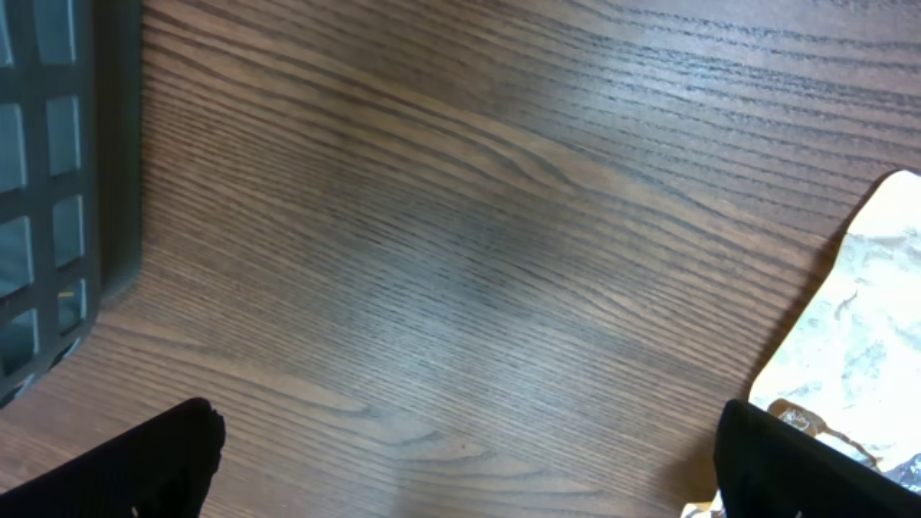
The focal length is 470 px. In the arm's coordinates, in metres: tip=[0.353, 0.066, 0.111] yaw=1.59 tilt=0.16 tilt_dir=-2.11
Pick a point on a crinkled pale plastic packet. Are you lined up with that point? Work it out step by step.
Crinkled pale plastic packet: pixel (839, 379)
Spot straight below the gripper: (495, 243)
Offset right in the picture ≈ 0.146 m
Offset up in the picture ≈ -0.049 m
Picture right, in the arm's axes = (cos(yaw), sin(yaw)) = (cos(1.59), sin(1.59)) = (-0.019, 1.000)
Picture up, in the arm's axes = (-sin(yaw), cos(yaw)) = (-1.000, -0.019)
Move = offset right × picture right + offset up × picture up = 0.146 × (-0.019, 1.000) + (-0.049) × (-1.000, -0.019) = (0.046, 0.147) m
New position = tip + move = (0.353, 0.066) + (0.046, 0.147) = (0.399, 0.213) m
Distance to move = √(0.046² + 0.147²) = 0.154 m
Lined up (within 0.02 m)? 0.154 ≥ 0.02, so no
